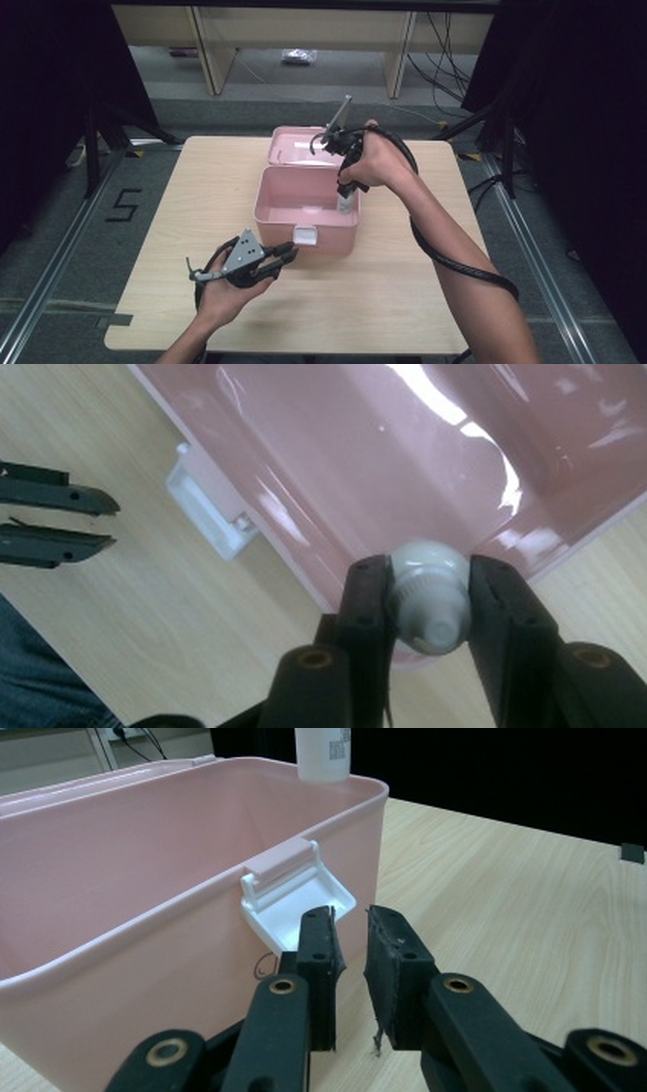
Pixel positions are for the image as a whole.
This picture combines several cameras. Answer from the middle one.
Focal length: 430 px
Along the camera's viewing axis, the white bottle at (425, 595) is 92 millimetres out.
